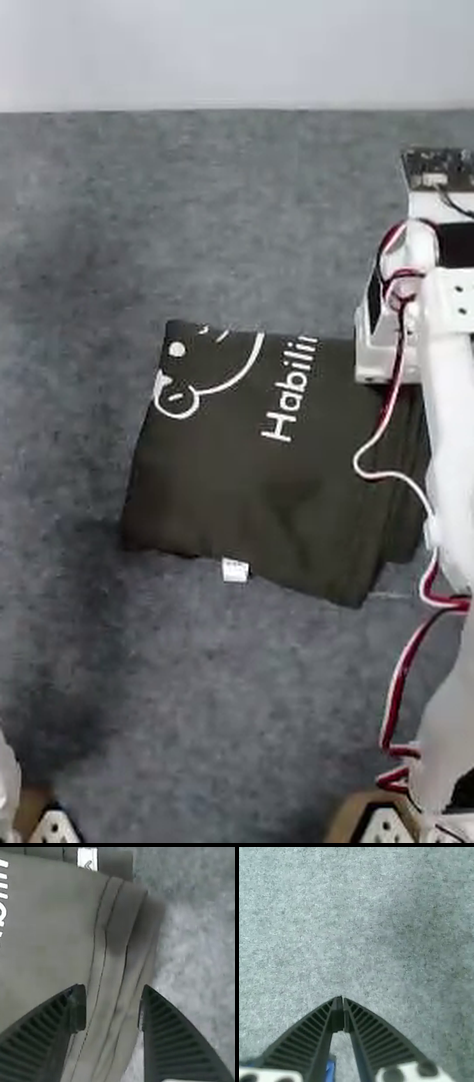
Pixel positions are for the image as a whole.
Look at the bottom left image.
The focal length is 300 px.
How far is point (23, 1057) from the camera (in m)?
0.090
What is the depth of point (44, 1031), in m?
0.102
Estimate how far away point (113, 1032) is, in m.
0.195
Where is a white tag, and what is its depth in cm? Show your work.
Location: (85, 857)
Opposite edges: (87, 847), (87, 868)
Size in pixels = 868 - 847 = 21 px
Real size ~ 1.1 cm
Distance = focal length * real size / size in pixels = 300 * 1.1 / 21 = 15.7 cm
